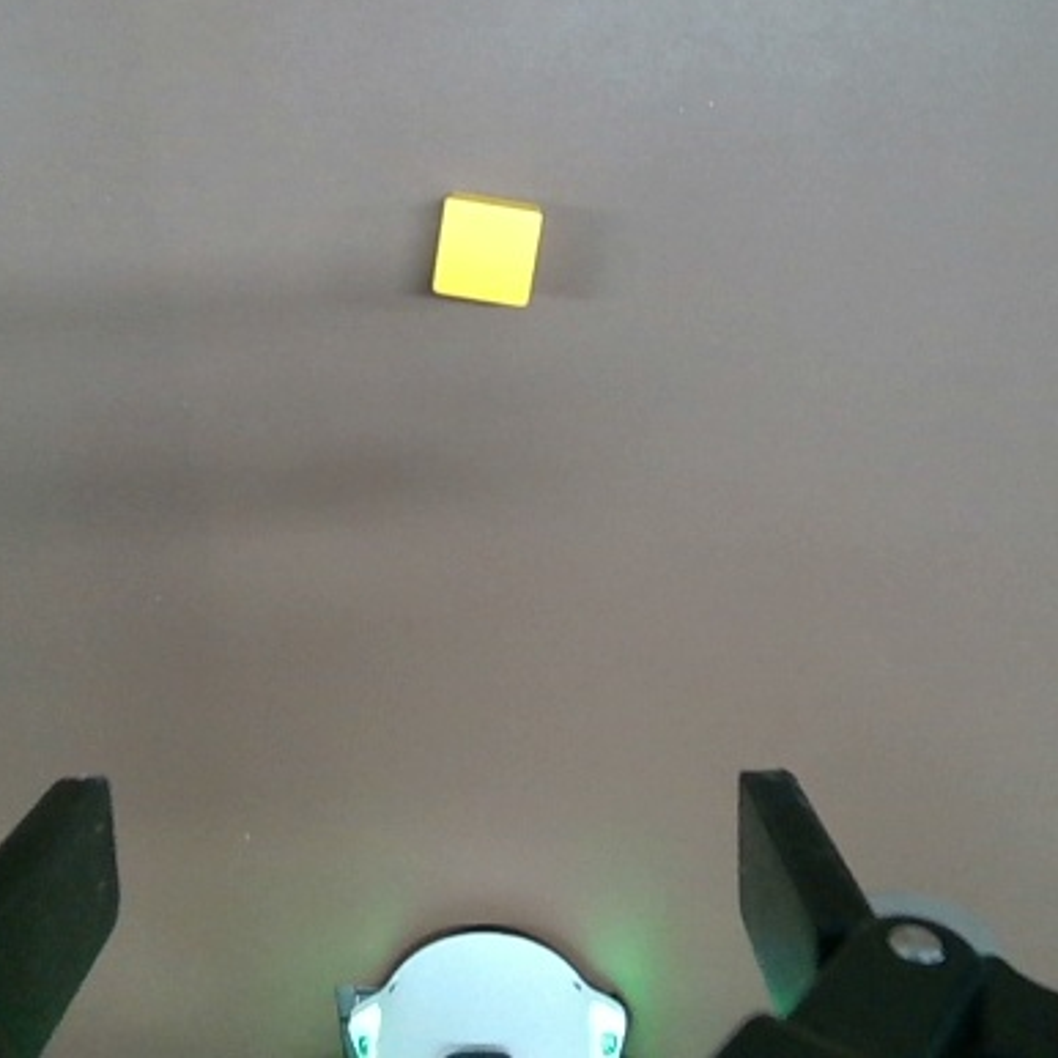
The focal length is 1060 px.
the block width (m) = 0.049
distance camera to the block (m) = 0.548
